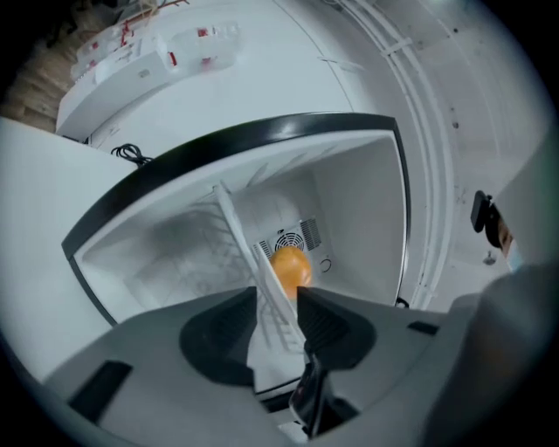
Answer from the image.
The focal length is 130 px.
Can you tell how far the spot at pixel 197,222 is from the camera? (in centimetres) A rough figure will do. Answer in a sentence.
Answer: From the viewpoint of this photo, the spot at pixel 197,222 is 27 cm away.
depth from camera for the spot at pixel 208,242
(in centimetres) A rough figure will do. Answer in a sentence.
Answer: The spot at pixel 208,242 is at a depth of 28 cm.
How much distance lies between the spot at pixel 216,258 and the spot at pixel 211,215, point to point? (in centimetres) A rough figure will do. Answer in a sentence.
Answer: The straight-line distance between the spot at pixel 216,258 and the spot at pixel 211,215 is 11 cm.
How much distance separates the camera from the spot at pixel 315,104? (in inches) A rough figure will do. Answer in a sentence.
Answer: In this image, the depth of the spot at pixel 315,104 is roughly 16 in.
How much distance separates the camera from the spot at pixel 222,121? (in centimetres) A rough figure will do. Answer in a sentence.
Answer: The camera sees the spot at pixel 222,121 at a depth of 31 cm.
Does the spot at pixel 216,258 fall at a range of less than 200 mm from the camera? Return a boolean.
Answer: false
